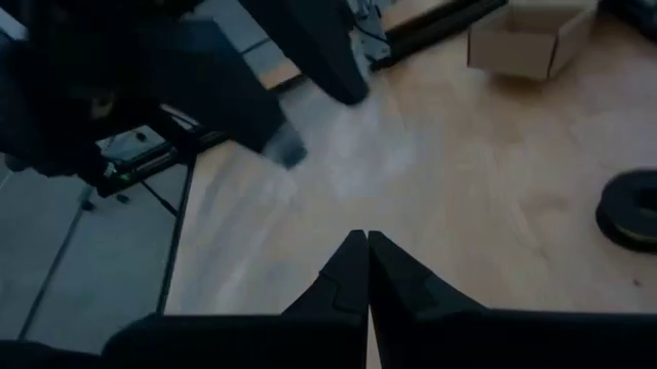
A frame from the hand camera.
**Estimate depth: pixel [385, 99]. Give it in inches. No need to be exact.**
21 inches

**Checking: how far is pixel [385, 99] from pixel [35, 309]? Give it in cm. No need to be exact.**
247 centimetres

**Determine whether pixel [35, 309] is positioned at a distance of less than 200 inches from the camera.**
yes

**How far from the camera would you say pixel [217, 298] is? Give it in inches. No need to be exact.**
18 inches

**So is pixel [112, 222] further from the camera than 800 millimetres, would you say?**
yes

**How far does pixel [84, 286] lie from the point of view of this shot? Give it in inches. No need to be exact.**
73 inches

